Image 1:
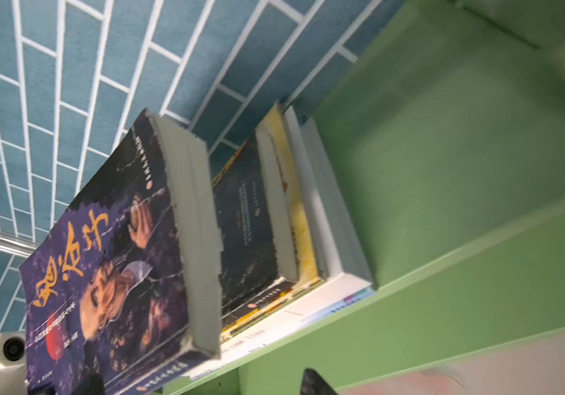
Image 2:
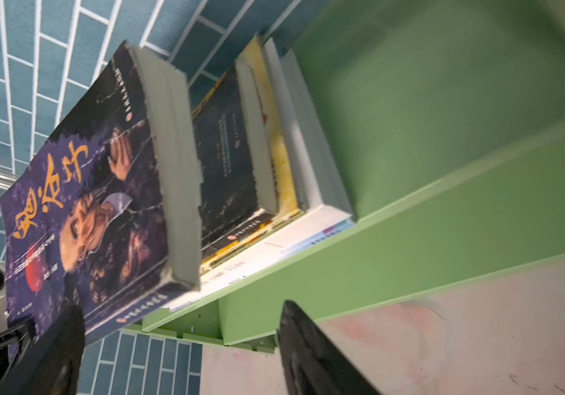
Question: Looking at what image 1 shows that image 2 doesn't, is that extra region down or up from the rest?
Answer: up

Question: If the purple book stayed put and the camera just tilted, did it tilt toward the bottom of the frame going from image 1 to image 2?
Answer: yes

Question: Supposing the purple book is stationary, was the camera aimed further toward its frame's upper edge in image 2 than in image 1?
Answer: no

